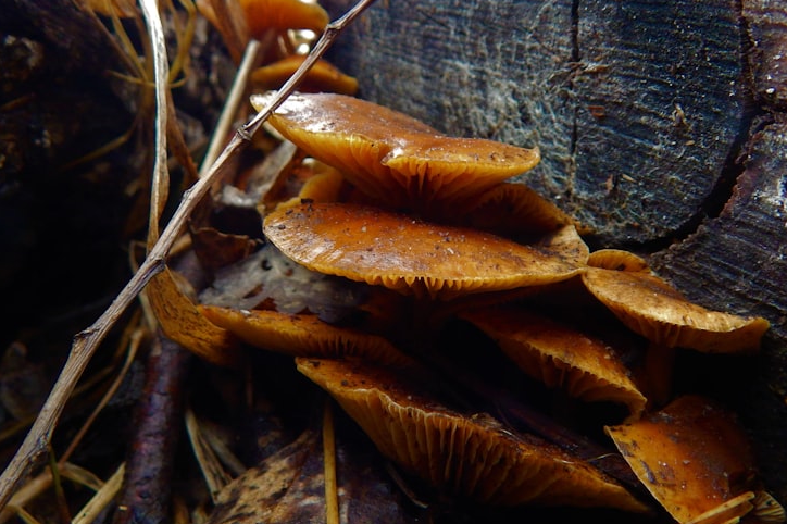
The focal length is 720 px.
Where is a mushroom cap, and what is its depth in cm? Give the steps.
Position in the image: (460, 443)
Endpoints: (300, 371), (642, 508)
Size in the image = sqrt((642 - 300)^2 + (508 - 371)^2) = 368 px
Real size: about 4.8 cm
Depth = focal length * real size / size in the image = 720 * 4.8 / 368 = 9.4 cm
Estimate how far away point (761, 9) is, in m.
0.091
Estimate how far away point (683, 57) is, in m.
0.100
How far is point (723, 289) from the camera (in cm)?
9.7
